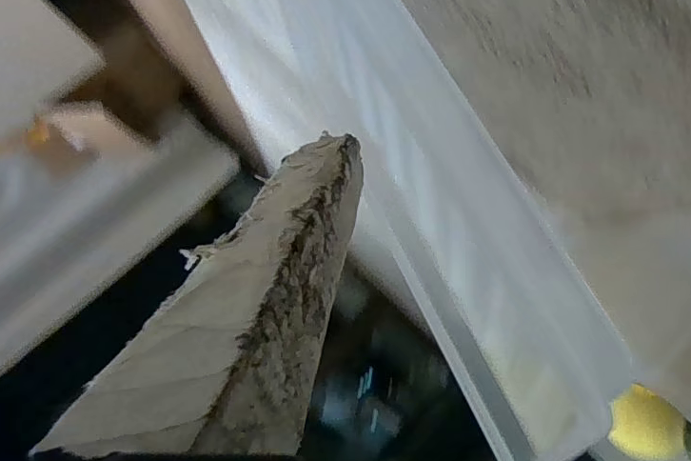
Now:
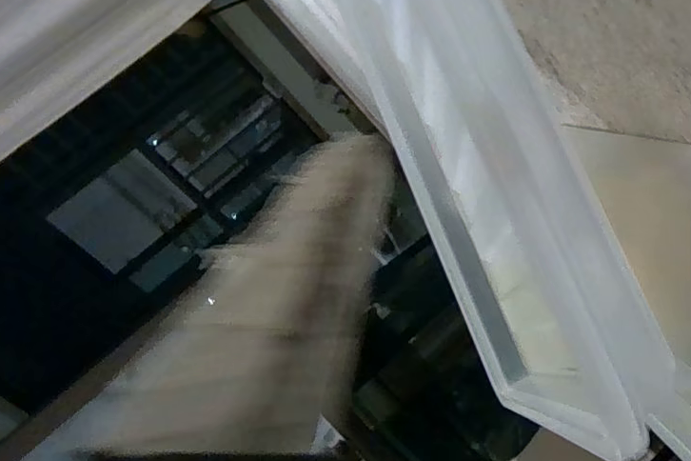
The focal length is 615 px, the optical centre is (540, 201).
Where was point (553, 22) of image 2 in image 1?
[522, 135]
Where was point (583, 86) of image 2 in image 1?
[556, 187]
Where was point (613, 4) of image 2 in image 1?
[565, 107]
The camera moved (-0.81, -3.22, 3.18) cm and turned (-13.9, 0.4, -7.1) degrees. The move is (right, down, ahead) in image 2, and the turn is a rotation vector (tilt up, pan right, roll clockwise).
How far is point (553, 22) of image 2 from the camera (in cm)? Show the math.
Same point in image 1: (522, 135)
Lens distortion: small
With the camera's turn undone = (522, 135) rotated by (13.9, -0.4, 7.1) degrees = (535, -25)
Parallax in y = -25 - 22 = -47 px
Pixels from centre = -25 - 201 = -226 px
Depth = (focal length * move down - pixels from centre * move ahead) / parallax = (615 * (-3.22) - (-226) * 3.18) / (-47) = (-1980.3 - (-718.68)) / (-47) = -1261.62 / (-47) = 26.8 cm
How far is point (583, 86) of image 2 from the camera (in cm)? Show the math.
Same point in image 1: (556, 187)
Lens distortion: small
With the camera's turn undone = (556, 187) rotated by (13.9, -0.4, 7.1) degrees = (563, 36)
Parallax in y = 36 - 86 = -50 px
Pixels from centre = 36 - 201 = -165 px
Depth = (focal length * move down - pixels from centre * move ahead) / parallax = (615 * (-3.22) - (-165) * 3.18) / (-50) = (-1980.3 - (-524.7)) / (-50) = -1455.6 / (-50) = 29.1 cm
